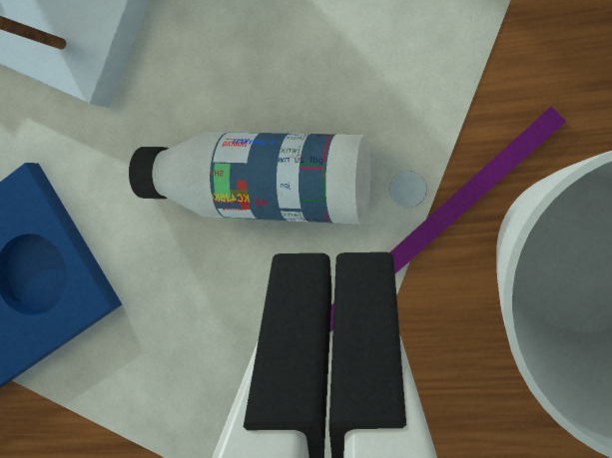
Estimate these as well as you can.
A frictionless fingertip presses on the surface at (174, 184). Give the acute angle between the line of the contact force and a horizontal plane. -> about 61 deg
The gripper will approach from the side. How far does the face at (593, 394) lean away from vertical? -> about 3 deg
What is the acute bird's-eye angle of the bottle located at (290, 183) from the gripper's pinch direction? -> about 3 deg
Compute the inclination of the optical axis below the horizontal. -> about 73 deg
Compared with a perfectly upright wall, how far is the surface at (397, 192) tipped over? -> about 90 deg
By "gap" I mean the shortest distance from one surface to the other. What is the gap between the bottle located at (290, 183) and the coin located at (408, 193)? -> about 1.1 centimeters
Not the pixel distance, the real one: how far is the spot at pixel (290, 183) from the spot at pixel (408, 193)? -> about 7.2 centimeters
